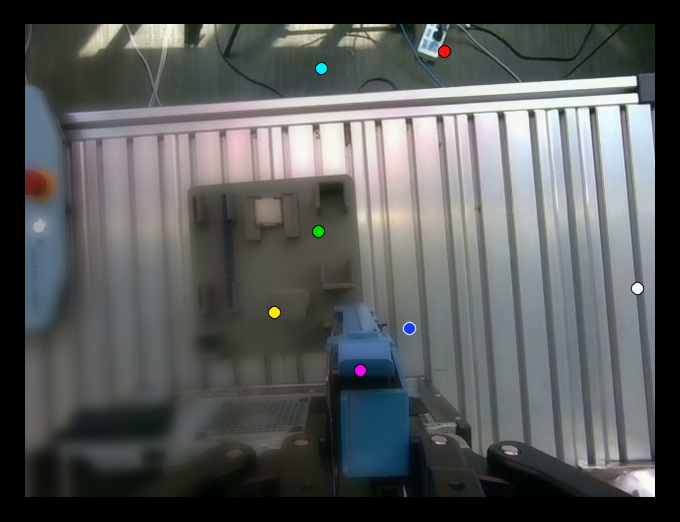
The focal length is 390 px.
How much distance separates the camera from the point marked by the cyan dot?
135.0 centimeters.
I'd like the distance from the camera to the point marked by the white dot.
49.5 centimeters.
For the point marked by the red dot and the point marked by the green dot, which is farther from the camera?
The point marked by the red dot.
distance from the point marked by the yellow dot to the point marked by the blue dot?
21.1 centimeters.
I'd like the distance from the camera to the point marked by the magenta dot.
12.6 centimeters.
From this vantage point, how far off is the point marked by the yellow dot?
34.4 centimeters.
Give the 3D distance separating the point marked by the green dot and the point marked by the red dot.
119.1 centimeters.
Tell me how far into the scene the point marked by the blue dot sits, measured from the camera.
49.2 centimeters.
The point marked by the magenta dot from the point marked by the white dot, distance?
52.8 centimeters.
